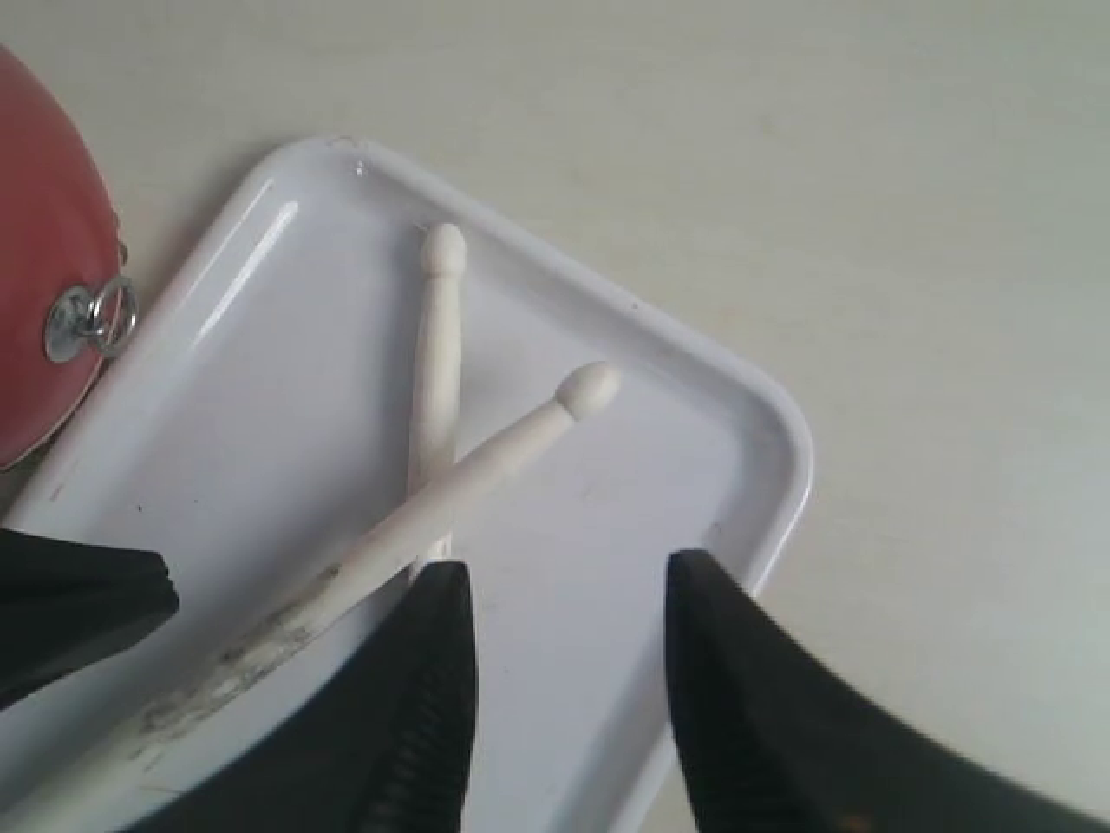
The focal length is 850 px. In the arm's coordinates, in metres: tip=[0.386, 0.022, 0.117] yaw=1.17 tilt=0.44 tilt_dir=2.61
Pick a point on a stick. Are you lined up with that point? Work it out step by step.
Stick: at (66, 799)
Where the gripper would land: (519, 523)
Gap right in the image ≈ -0.126 m
Gap up in the image ≈ -0.077 m
Image right, in the arm's axes = (cos(yaw), sin(yaw)) = (cos(1.17), sin(1.17)) = (0.390, 0.921)
Image up, in the arm's axes = (-sin(yaw), cos(yaw)) = (-0.921, 0.390)
Move = gap right × image right + gap up × image up = -0.126 × (0.390, 0.921) + (-0.077) × (-0.921, 0.390) = (0.022, -0.146) m
New position = tip + move = (0.386, 0.022) + (0.022, -0.146) = (0.408, -0.124) m
Distance to move = √(0.022² + (-0.146)²) = 0.148 m
Lined up (within 0.02 m)? 0.148 ≥ 0.02, so no
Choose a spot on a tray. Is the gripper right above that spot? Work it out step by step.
Tray: at (236, 450)
Where the gripper would land: (519, 523)
Gap right in the image ≈ -0.087 m
Gap up in the image ≈ 0.021 m
Image right, in the arm's axes = (cos(yaw), sin(yaw)) = (cos(1.17), sin(1.17)) = (0.390, 0.921)
Image up, in the arm's axes = (-sin(yaw), cos(yaw)) = (-0.921, 0.390)
Move = gap right × image right + gap up × image up = -0.087 × (0.390, 0.921) + 0.021 × (-0.921, 0.390) = (-0.053, -0.072) m
New position = tip + move = (0.386, 0.022) + (-0.053, -0.072) = (0.333, -0.050) m
Distance to move = √((-0.053)² + (-0.072)²) = 0.089 m
Lined up (within 0.02 m)? 0.089 ≥ 0.02, so no
